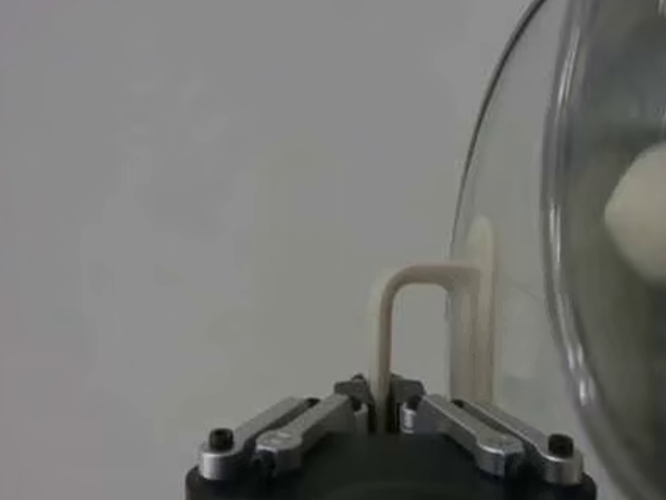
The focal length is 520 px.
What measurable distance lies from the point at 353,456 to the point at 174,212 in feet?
1.416

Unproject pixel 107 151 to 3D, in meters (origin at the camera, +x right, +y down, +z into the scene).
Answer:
(-0.233, -0.102, 0.542)

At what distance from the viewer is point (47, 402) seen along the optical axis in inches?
22.02

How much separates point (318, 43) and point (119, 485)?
50.5 cm

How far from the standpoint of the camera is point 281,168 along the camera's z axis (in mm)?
536

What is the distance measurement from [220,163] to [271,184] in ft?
0.189

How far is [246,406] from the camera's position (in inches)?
21.13

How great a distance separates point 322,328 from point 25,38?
0.430 metres

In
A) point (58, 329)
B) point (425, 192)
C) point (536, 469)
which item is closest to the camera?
point (536, 469)

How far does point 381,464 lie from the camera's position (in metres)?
0.156

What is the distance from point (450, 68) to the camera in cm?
51.6

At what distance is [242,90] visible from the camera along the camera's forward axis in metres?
0.533

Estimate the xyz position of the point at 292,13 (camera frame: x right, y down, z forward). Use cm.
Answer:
(-4.1, -23.8, 52.3)

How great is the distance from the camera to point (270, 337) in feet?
1.754

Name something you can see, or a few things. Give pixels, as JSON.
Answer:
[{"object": "cream bar handle", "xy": [383, 325]}]

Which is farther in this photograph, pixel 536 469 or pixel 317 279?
pixel 317 279

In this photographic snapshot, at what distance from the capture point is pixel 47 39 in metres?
0.547

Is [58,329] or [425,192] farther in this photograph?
[58,329]
